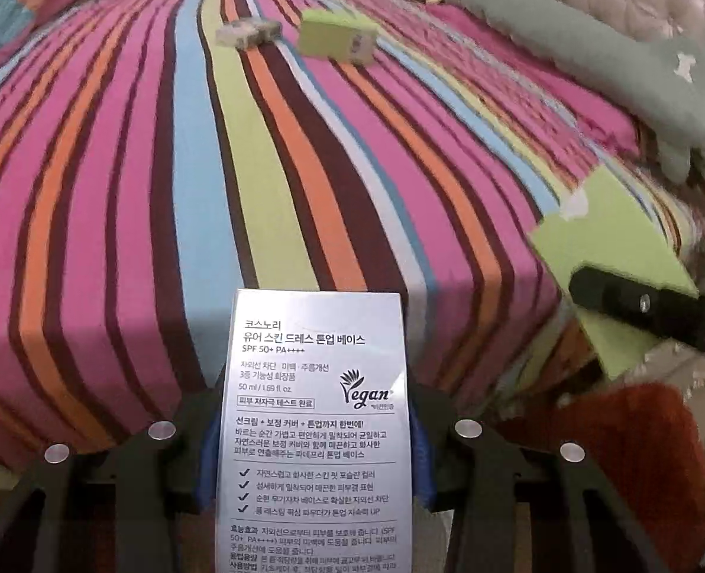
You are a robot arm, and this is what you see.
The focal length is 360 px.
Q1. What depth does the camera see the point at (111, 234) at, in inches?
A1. Close to 6in.

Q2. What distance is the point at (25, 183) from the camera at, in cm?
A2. 16cm from the camera.

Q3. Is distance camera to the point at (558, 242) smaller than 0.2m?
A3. Yes.

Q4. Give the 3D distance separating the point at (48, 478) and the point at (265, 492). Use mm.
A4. Looks like 49mm.

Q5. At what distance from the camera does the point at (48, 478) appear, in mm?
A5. I'd say 48mm.

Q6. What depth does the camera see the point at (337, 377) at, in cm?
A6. I'd say 9cm.

